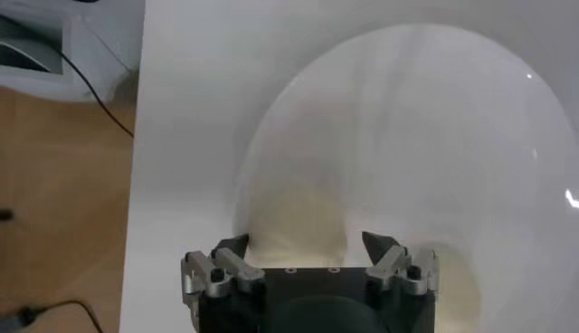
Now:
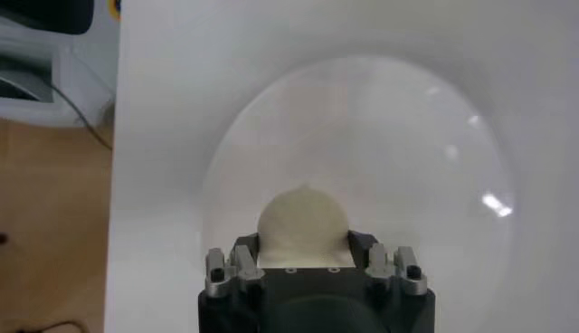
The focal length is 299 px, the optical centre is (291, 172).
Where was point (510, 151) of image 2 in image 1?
out of view
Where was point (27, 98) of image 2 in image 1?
[36, 68]
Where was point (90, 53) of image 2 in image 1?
[103, 23]
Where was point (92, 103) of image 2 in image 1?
[103, 77]
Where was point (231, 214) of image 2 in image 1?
[271, 199]
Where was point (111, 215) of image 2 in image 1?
[135, 195]
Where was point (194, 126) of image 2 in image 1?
[232, 96]
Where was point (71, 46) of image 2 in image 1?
[82, 14]
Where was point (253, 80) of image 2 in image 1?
[302, 47]
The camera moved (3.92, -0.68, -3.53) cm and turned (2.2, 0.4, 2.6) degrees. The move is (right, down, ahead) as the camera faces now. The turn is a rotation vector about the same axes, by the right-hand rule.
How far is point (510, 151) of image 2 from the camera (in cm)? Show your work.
In image 1: out of view, so can't triangulate
Depth by eye ≈ 33.0 cm
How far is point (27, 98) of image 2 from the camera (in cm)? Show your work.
In image 1: (36, 68)
Lens distortion: small
With the camera's turn undone = (36, 68) rotated by (-2.2, -0.4, -2.6) degrees = (31, 92)
Parallax in y = 92 - 98 = -6 px, too small to triangulate
Depth by eye ≈ 72.2 cm
